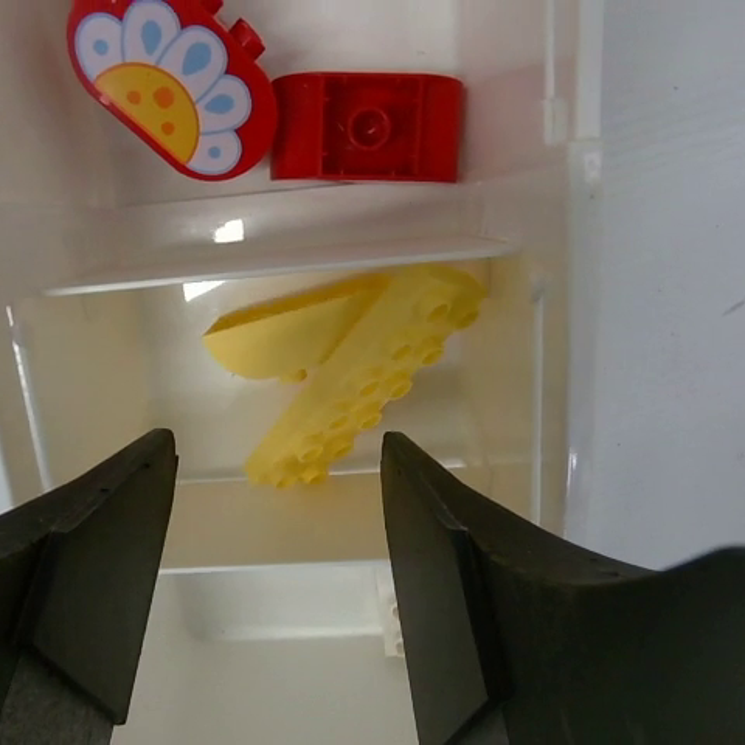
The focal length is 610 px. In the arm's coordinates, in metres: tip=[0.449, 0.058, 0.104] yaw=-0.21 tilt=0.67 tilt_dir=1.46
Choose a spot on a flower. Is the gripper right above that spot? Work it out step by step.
Flower: at (169, 86)
Going straight down, the gripper lands at: (293, 396)
Gap right in the picture ~ -0.033 m
Gap up in the picture ~ 0.091 m
Picture right, in the arm's axes = (cos(yaw), sin(yaw)) = (cos(-0.21), sin(-0.21)) = (0.978, -0.208)
Picture up, in the arm's axes = (-sin(yaw), cos(yaw)) = (0.208, 0.978)
Move = gap right * picture right + gap up * picture up = -0.033 * (0.978, -0.208) + 0.091 * (0.208, 0.978) = (-0.013, 0.096) m
Target = tip + move = (0.449, 0.058) + (-0.013, 0.096) = (0.436, 0.154) m
Distance to move = sqrt((-0.013)**2 + 0.096**2) = 0.097 m
Lined up (within 0.02 m)? 0.097 >= 0.02, so no
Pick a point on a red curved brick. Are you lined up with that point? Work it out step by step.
Red curved brick: at (367, 128)
Going straight down, the gripper lands at: (293, 396)
Gap right in the picture ~ 0.022 m
Gap up in the picture ~ 0.083 m
Picture right, in the arm's axes = (cos(yaw), sin(yaw)) = (cos(-0.21), sin(-0.21)) = (0.978, -0.208)
Picture up, in the arm's axes = (-sin(yaw), cos(yaw)) = (0.208, 0.978)
Move = gap right * picture right + gap up * picture up = 0.022 * (0.978, -0.208) + 0.083 * (0.208, 0.978) = (0.039, 0.077) m
Target = tip + move = (0.449, 0.058) + (0.039, 0.077) = (0.488, 0.135) m
Distance to move = sqrt(0.039**2 + 0.077**2) = 0.086 m
Lined up (within 0.02 m)? 0.086 >= 0.02, so no
